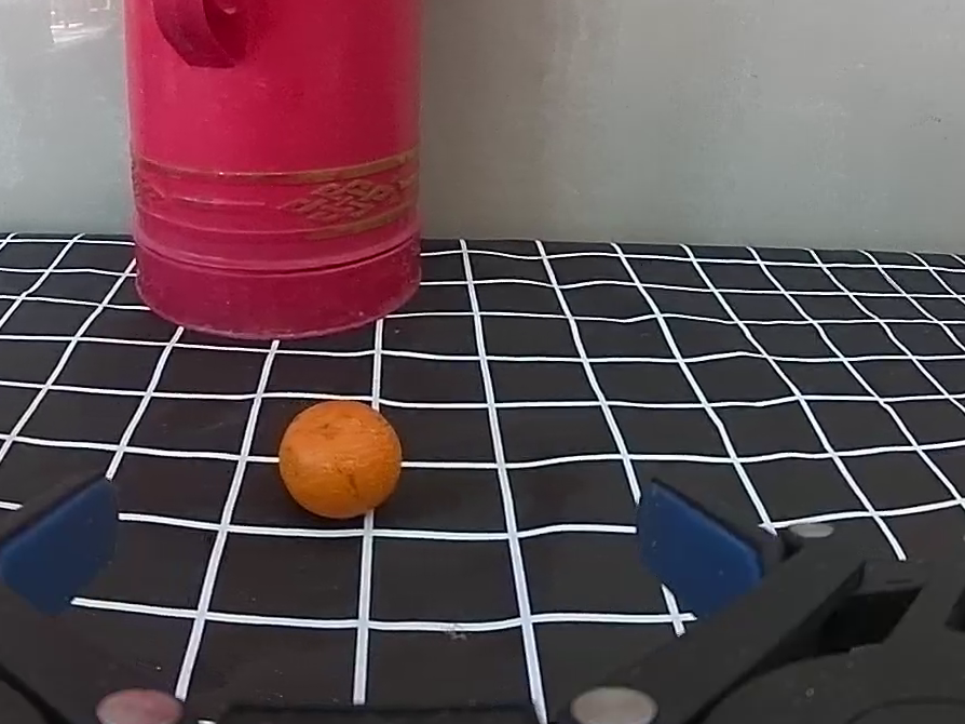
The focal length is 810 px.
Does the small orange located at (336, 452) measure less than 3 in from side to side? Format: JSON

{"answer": true}

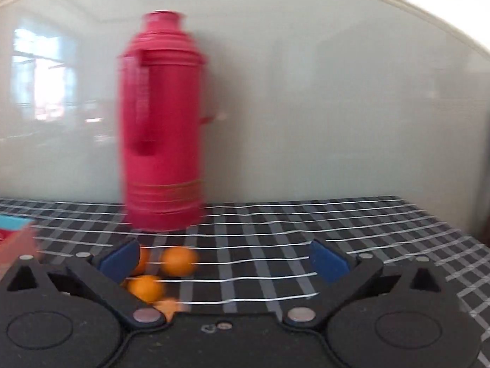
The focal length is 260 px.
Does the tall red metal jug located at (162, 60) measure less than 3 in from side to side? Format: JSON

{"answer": false}

